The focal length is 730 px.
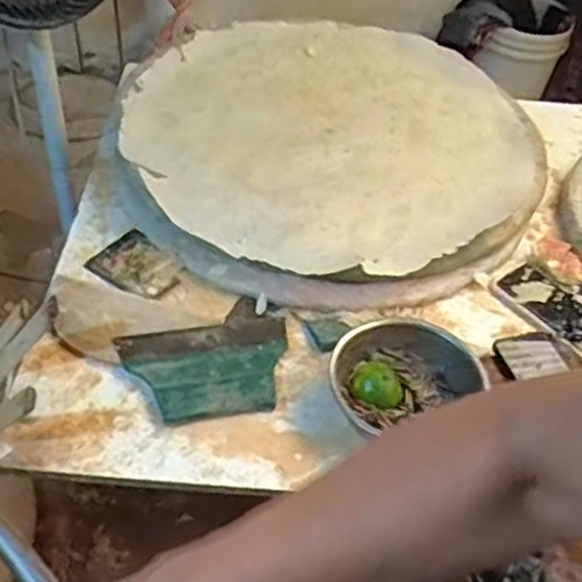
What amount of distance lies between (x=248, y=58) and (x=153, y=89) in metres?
0.179

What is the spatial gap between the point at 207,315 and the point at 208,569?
20.84 inches

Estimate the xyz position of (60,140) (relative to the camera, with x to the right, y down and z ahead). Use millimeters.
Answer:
(-414, -269, 1292)

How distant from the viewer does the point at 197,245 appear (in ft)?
3.097

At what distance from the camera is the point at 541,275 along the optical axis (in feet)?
3.163

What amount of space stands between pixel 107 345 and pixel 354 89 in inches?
23.64

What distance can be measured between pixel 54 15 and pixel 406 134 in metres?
0.531

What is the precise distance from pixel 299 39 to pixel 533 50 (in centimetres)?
119.6

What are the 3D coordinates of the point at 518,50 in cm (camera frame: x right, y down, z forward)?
(69.0, -73.1, 218.1)

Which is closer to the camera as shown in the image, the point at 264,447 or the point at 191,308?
the point at 264,447

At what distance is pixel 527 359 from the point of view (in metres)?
0.855

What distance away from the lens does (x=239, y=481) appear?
2.426 ft

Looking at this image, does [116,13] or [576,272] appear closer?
[576,272]

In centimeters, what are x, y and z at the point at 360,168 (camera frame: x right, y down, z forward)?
(9.8, -17.3, 102.2)

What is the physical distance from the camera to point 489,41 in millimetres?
2199

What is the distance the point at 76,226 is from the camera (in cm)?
99.4

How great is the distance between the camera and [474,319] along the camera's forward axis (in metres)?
0.926

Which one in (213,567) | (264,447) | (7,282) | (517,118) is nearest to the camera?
(213,567)

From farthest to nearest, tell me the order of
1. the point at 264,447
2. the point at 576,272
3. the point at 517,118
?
the point at 517,118, the point at 576,272, the point at 264,447

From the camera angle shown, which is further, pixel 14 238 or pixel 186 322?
pixel 14 238

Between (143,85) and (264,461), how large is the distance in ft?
2.134

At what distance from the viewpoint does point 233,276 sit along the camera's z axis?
913 mm

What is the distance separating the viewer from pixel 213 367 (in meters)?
0.821
